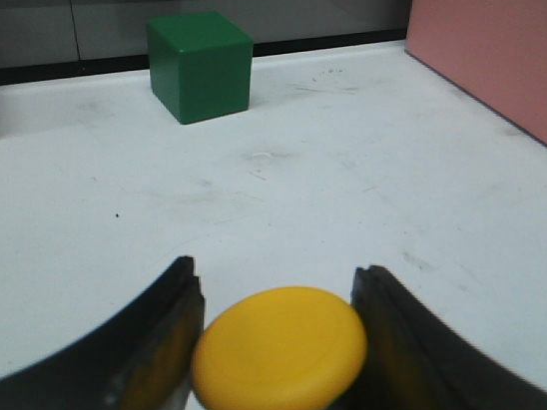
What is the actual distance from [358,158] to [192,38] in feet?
0.400

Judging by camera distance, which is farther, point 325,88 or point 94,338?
point 325,88

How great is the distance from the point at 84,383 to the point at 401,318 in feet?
0.178

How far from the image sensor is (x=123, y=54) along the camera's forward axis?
1.155ft

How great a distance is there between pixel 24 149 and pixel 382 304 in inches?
9.38

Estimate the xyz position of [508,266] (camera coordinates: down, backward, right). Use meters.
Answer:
(0.030, -0.237, 0.114)

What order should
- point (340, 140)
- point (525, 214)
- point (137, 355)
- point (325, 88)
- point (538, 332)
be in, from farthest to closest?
point (325, 88) > point (340, 140) > point (525, 214) > point (538, 332) > point (137, 355)

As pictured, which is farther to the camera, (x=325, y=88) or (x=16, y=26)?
(x=325, y=88)

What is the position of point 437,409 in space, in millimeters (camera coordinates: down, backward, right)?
(30, -72, 24)

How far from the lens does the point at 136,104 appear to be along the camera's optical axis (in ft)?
1.040

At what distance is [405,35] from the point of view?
17.75 inches

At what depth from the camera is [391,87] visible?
1.219 ft

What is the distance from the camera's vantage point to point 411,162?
0.298 metres

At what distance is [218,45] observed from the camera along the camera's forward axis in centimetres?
28.3

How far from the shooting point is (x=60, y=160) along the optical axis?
0.876 feet

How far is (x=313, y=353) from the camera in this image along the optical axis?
0.323 feet

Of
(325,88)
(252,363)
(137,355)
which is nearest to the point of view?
(137,355)

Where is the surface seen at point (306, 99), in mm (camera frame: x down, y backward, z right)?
(-75, -346, 24)

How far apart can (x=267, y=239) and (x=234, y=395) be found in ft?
0.472

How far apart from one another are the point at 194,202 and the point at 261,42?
194mm

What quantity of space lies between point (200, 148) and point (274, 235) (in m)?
0.082

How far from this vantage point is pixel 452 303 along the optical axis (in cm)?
21.7

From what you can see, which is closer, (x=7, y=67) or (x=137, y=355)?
(x=137, y=355)
